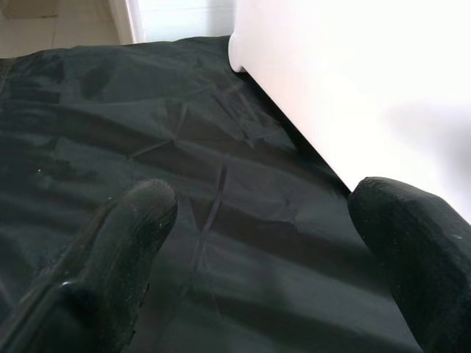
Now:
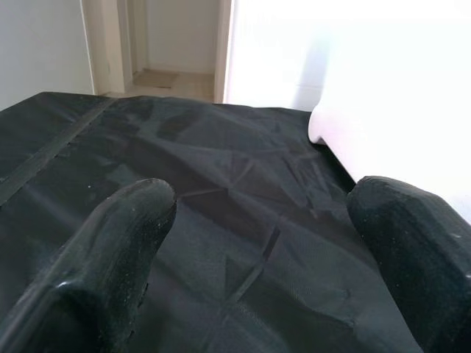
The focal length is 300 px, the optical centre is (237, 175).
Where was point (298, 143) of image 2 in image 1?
[223, 76]
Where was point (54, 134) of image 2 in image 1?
out of view
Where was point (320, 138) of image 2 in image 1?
[242, 67]
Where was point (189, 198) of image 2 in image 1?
[140, 156]
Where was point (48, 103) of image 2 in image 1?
out of view
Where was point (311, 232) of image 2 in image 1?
[251, 160]
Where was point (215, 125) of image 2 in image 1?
[137, 72]
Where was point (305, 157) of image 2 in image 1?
[231, 90]
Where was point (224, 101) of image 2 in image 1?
[135, 38]
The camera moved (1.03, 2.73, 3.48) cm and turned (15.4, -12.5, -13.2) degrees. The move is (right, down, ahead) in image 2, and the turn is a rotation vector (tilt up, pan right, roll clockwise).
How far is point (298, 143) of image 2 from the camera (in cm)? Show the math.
Match in image 1: (223, 76)
Lens distortion: small
With the camera's turn undone = (223, 76) rotated by (-15.4, 12.5, 13.2) degrees = (301, 165)
Parallax in y = 165 - 143 = 22 px
Pixels from centre = 165 - 175 = -10 px
Depth = (focal length * move down - pixels from centre * move ahead) / parallax = (300 * 2.73 - (-10) * 3.48) / 22 = (819 - (-34.8)) / 22 = 853.8 / 22 = 38.8 cm
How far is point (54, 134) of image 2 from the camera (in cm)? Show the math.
Match in image 1: out of view, so can't triangulate
Estimated depth: about 33.9 cm
